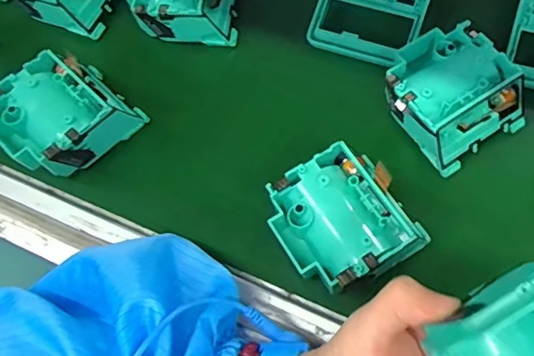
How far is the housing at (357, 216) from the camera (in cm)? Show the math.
Edges: (305, 162), (377, 277)
Actual size: about 8.2 cm
Size in pixels = sqrt((377 - 305)^2 + (277 - 162)^2) = 136 px
Focal length: about 530 px
Distance = focal length * actual size / size in pixels = 530 * 8.2 / 136 = 32.0 cm
